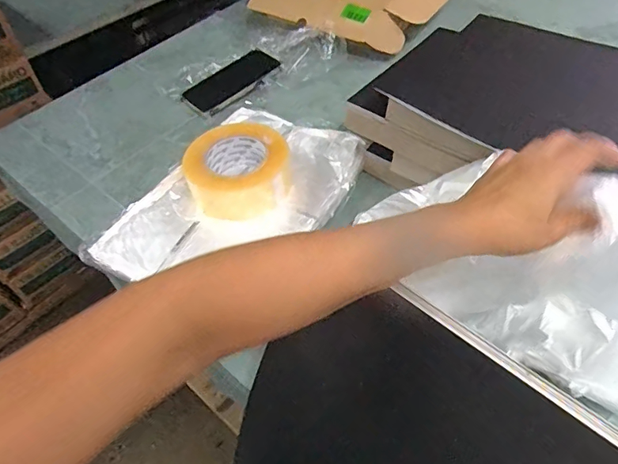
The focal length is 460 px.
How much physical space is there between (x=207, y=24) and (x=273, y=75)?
11.81 inches

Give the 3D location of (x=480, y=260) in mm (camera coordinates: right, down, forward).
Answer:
(152, 25, 411)

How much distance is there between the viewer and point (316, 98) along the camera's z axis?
772 millimetres

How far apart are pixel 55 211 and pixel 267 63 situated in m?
0.41

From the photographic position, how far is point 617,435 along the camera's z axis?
273mm

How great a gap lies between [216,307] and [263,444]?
0.23 meters

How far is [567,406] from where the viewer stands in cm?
28.6

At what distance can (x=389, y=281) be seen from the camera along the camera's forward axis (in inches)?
12.66

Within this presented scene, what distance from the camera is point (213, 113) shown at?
77.6 cm

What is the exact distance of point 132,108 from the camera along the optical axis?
0.78m

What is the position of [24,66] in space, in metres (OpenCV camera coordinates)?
(-0.714, -0.416, 1.165)

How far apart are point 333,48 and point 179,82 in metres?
0.28

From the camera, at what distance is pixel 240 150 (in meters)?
0.64

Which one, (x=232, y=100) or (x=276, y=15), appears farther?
(x=276, y=15)

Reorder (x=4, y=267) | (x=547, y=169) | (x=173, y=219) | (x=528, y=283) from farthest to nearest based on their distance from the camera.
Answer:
(x=4, y=267) → (x=173, y=219) → (x=528, y=283) → (x=547, y=169)

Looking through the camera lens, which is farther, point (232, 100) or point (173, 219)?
point (232, 100)

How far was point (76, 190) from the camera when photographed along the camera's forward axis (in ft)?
2.24

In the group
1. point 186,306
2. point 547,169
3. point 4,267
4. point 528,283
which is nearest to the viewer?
point 186,306

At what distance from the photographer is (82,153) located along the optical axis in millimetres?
725

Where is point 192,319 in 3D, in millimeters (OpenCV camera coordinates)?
(-68, 51, 273)

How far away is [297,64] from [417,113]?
335mm

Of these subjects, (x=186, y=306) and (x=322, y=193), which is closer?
(x=186, y=306)

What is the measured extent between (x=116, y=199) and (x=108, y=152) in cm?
10.3
